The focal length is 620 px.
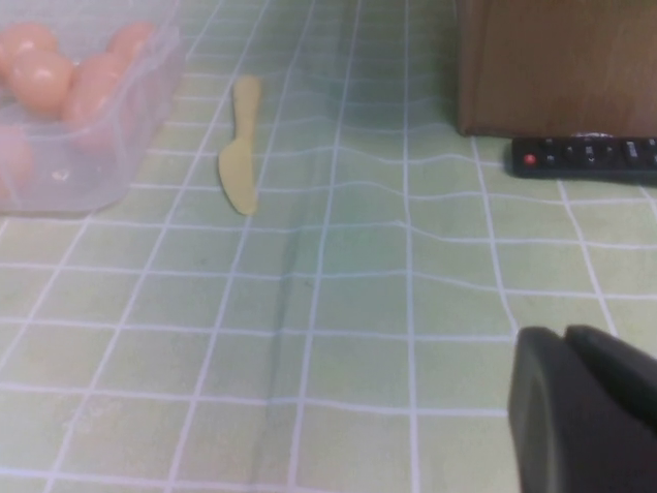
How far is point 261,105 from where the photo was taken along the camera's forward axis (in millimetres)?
479

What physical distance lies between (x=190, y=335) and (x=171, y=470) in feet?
0.237

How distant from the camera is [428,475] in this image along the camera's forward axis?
24.5 centimetres

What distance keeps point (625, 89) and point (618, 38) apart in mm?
35

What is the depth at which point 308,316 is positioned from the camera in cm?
31.2

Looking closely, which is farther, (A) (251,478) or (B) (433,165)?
(B) (433,165)

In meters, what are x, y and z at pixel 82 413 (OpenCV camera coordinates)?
(-0.108, 0.073, 0.273)

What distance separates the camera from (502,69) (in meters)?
0.403

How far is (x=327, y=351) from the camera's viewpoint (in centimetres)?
29.4

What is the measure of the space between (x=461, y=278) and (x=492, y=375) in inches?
2.51

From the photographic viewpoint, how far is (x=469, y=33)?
15.68 inches

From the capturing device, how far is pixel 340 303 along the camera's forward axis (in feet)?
1.043

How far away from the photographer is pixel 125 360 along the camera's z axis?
0.968 feet

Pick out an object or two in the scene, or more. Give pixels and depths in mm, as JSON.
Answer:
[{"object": "black remote", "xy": [586, 157], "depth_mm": 401}, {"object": "box", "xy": [112, 132], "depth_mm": 365}]

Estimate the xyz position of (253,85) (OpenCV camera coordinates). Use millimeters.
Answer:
(-60, -128, 498)

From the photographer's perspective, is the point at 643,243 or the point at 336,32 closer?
the point at 643,243

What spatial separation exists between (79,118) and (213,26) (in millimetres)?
240
